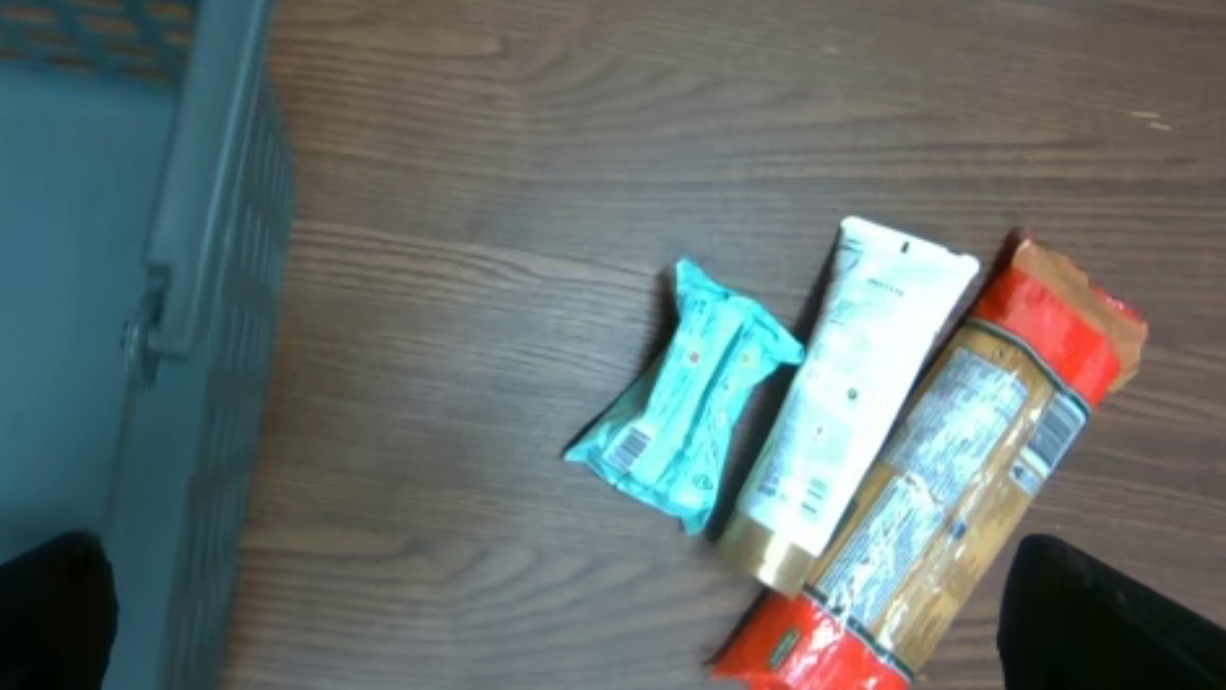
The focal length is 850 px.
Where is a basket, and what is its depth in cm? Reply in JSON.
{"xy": [1, 201], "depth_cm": 43.7}
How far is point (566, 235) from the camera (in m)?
0.480
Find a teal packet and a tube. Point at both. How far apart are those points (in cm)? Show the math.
Teal packet: at (654, 446), depth ~ 43.8 cm
Tube: at (901, 277), depth ~ 46.6 cm
Offset across the image ~ 16.6 cm
Depth offset = 46.6 - 43.8 = 2.8 cm
Distance = sqrt(offset across the image**2 + depth offset**2) = sqrt(16.6**2 + 2.8**2) = 16.8 cm
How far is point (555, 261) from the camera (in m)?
0.477
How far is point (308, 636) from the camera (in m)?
0.439
